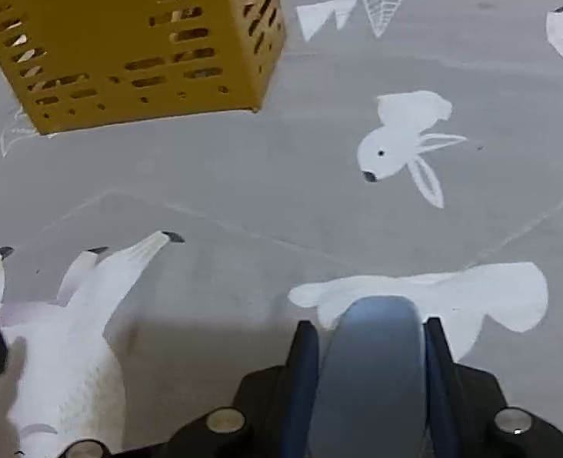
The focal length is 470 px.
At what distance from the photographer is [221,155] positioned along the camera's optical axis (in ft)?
0.673

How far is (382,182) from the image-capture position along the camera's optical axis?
17.2cm

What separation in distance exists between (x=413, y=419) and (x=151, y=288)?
0.109m

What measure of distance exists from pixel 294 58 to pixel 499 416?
8.36 inches

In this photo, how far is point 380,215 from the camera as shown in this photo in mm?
164

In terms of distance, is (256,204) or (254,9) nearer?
(256,204)

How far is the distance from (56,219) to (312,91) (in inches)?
5.41

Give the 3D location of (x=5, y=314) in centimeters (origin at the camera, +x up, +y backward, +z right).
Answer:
(-3.8, -18.1, -12.3)

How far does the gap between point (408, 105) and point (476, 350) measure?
113mm

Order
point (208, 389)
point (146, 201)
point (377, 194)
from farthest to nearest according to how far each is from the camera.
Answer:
point (146, 201)
point (377, 194)
point (208, 389)

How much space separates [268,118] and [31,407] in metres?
0.158

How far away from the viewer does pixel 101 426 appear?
0.458 feet

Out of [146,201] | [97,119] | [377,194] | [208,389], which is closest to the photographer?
[208,389]

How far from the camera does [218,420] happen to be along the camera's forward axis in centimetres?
7.9

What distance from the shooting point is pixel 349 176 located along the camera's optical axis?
0.584 feet

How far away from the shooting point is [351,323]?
114 millimetres

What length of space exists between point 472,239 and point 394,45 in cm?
12.7

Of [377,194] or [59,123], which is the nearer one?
[377,194]

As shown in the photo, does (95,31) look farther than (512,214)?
Yes

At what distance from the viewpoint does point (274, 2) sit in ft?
0.787

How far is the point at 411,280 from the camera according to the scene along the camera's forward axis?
14.5 centimetres

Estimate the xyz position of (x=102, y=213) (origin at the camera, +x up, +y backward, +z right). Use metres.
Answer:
(0.006, -0.202, -0.080)

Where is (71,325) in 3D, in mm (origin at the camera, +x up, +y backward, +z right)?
(-37, -168, -82)
